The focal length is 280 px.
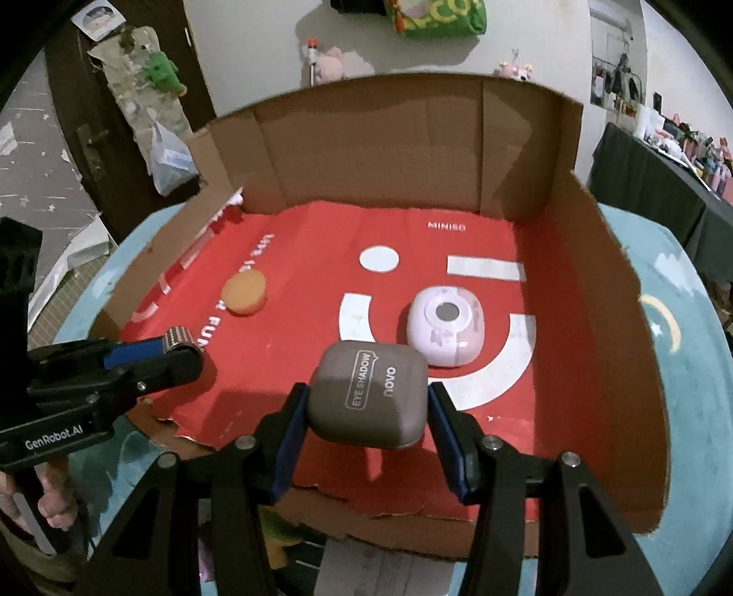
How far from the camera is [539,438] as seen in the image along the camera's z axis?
0.123 meters

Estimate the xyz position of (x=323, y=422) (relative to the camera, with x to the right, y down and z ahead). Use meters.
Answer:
(-0.017, 0.040, 0.101)

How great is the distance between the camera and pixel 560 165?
0.169m

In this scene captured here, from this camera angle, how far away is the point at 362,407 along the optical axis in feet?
0.336

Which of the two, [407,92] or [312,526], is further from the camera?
[407,92]

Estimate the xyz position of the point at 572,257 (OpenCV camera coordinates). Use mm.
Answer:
(148, -43, 159)

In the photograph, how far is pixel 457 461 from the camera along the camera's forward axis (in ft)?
0.230

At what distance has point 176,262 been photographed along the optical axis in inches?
9.08

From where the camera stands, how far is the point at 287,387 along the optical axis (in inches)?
6.51

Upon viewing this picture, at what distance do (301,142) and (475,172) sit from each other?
0.166 meters

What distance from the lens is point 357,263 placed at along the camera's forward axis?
226 millimetres

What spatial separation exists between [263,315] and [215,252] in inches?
5.12

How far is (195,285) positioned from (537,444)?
30.6 centimetres

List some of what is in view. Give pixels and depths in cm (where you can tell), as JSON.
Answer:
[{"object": "box", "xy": [609, 367]}, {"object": "eyeshadow case", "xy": [369, 398], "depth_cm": 10.5}]

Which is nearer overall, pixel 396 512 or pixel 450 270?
pixel 396 512

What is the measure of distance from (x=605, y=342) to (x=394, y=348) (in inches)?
4.62

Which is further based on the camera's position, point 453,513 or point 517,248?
point 517,248

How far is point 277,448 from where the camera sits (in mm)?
76
